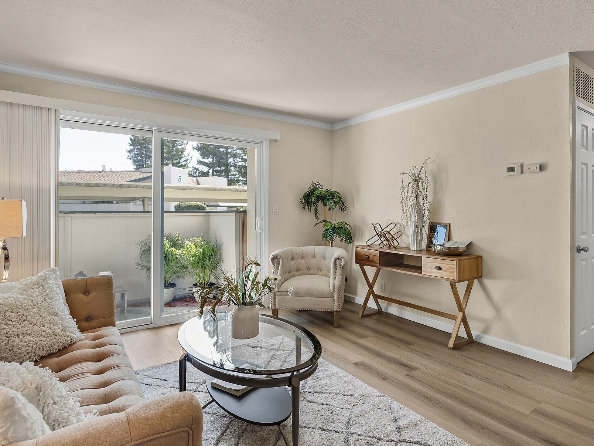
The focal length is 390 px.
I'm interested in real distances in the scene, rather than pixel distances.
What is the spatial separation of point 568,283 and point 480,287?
31.0 inches

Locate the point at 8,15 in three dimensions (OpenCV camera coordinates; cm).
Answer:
(-176, -128, 253)

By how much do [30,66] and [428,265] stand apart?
3.85 metres

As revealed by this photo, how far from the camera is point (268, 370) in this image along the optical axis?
2.00 m

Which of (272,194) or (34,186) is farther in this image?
(272,194)

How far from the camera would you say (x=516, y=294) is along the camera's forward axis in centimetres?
323

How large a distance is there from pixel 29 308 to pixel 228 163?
272 centimetres

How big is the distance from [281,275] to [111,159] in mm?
2068

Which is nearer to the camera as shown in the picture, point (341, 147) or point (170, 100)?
point (170, 100)

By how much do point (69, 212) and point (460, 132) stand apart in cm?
377

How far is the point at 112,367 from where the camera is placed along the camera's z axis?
2.10m

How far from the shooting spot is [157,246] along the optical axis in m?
4.21

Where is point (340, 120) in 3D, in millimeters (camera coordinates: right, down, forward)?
(605, -1393, 5219)

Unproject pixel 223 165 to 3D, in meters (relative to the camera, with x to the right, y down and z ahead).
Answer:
(-0.83, -0.68, 4.60)

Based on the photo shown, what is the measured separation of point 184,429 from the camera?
3.57ft

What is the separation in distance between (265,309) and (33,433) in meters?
3.80

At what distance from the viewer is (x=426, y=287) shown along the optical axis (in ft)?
13.4

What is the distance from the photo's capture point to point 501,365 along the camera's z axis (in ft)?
9.89

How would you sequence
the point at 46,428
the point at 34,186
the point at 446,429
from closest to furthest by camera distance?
the point at 46,428
the point at 446,429
the point at 34,186

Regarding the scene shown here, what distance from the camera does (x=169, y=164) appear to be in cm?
427

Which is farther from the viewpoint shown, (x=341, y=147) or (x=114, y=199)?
(x=341, y=147)

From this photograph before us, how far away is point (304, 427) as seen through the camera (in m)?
2.27

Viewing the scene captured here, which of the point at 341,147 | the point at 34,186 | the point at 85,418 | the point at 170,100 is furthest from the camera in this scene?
the point at 341,147
